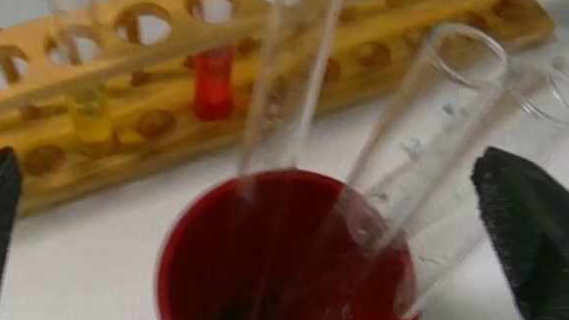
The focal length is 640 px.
**Question:** Tell me the distance from the viewpoint to the red cup @ <283, 302>. I need it in centimetres.
**Answer:** About 24.8cm.

**Question:** Estimate the distance that separates the point at <228, 68> and the red cup @ <283, 302>. I need it in centimetres.
**Answer:** About 11.5cm.

**Question:** distance camera the point at <230, 252>
I need it in centimetres.
**Answer:** About 23.2cm.

**Question:** How much is the distance from the point at <230, 252> to the point at <562, 51> in centimetres?
**Answer:** About 24.1cm.

**Question:** how far apart the point at <207, 223> and the point at <270, 171>
I need it in centimetres.
**Answer:** About 2.8cm.

**Question:** I need to know which is nearer the camera, the point at <562, 51> or the point at <207, 223>.
**Answer:** The point at <207, 223>.

**Question:** Quick one: the point at <270, 171> or the point at <228, 68>, which is farther out from the camera?
**Answer:** The point at <228, 68>.

